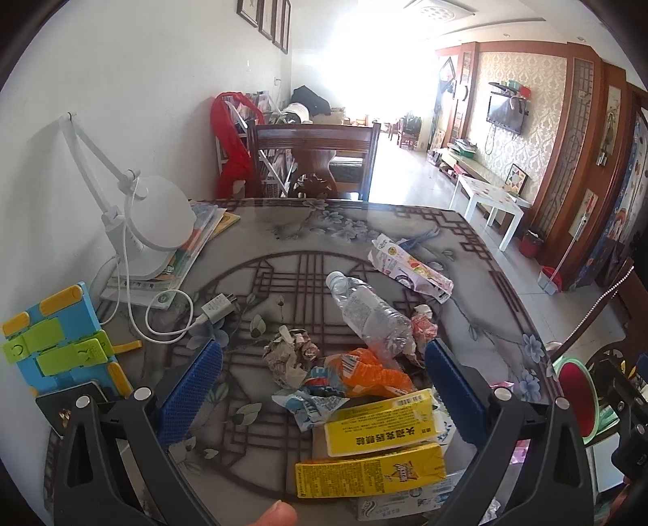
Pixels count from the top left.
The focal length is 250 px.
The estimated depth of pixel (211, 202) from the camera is 0.65 m.
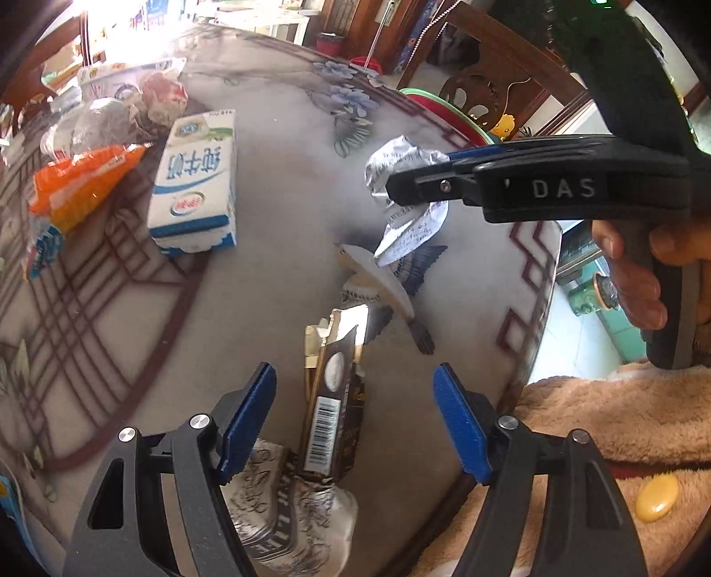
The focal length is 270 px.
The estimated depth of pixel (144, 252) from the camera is 0.14 m.
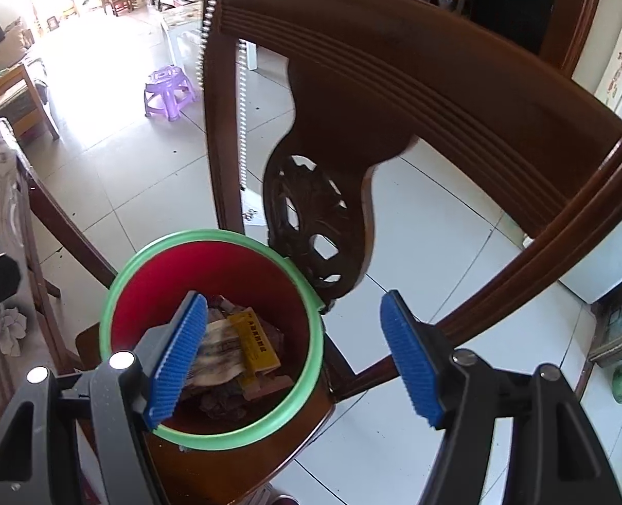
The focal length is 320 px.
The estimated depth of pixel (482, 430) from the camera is 0.05 m.
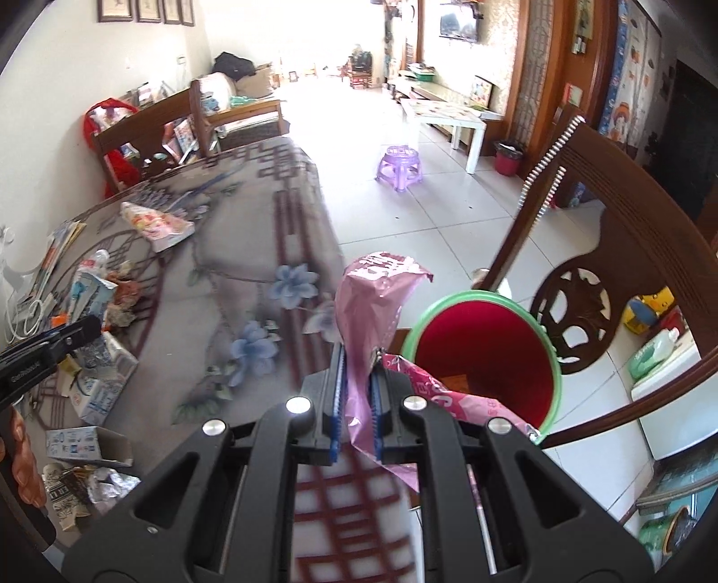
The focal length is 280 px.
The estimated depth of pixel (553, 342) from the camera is 0.36 m.
